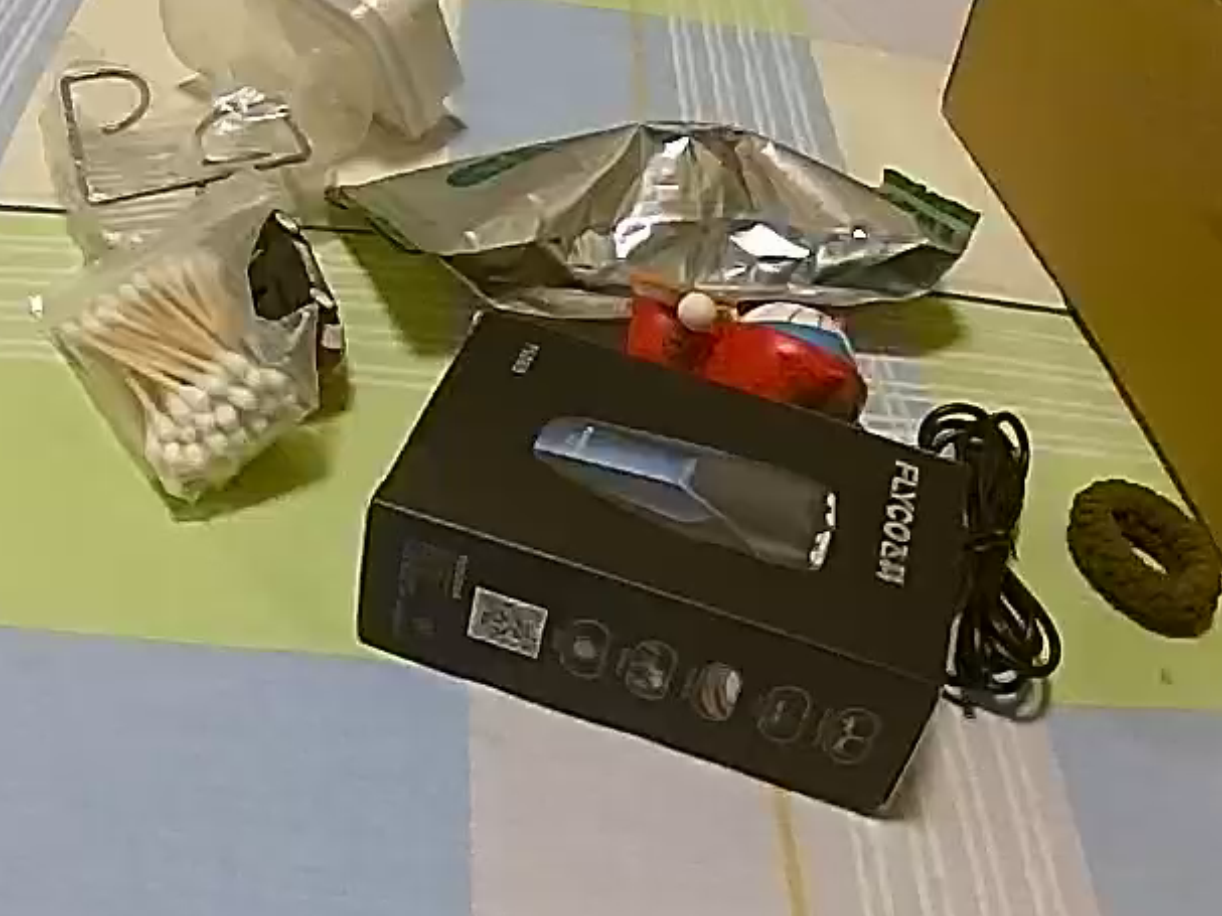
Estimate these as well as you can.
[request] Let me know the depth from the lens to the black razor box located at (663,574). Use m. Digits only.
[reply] 0.307
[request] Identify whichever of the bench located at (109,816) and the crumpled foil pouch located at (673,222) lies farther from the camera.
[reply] crumpled foil pouch
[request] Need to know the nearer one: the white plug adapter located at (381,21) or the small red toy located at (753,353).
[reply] small red toy
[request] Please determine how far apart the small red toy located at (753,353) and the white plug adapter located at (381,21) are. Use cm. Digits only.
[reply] 16.4
